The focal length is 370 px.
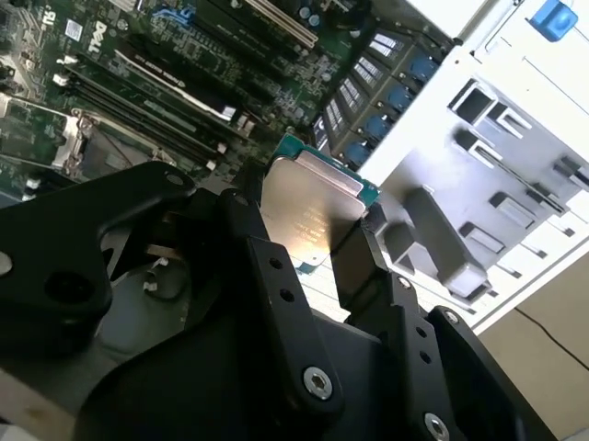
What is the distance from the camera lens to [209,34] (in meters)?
0.303

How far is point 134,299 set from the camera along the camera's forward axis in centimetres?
37.1

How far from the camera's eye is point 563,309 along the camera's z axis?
164.5 cm

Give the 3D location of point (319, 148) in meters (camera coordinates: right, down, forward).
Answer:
(0.020, -0.056, 0.284)

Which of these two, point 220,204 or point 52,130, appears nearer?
point 220,204

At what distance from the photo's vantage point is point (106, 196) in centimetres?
8.6

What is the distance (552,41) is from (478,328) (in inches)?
17.77

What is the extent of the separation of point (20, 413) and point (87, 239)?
0.101ft

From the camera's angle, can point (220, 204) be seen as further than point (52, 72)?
No

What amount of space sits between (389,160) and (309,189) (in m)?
0.080

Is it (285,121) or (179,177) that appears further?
(285,121)

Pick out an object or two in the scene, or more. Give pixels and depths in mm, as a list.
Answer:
- cpu (308,216): 148 mm

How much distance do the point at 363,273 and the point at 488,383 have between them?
52 mm

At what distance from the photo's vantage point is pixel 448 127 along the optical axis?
36.4cm

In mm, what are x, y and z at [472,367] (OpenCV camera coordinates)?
(48, 40, 98)

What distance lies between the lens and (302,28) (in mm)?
290

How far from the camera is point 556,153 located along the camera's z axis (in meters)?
0.378

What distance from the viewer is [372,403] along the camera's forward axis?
7.2 cm
